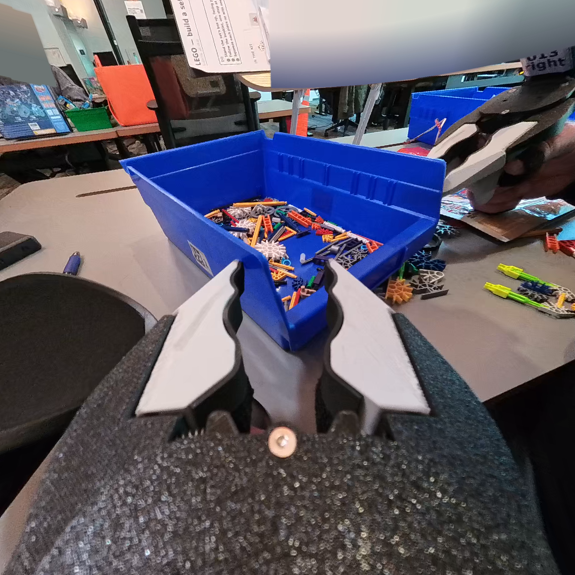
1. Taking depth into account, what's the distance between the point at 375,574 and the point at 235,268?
about 10.8 cm
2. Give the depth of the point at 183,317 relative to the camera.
about 9.0 cm
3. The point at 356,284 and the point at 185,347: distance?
about 7.4 cm
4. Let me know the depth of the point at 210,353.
about 7.6 cm
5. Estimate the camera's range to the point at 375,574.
about 3.6 cm
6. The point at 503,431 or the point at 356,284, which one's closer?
the point at 356,284
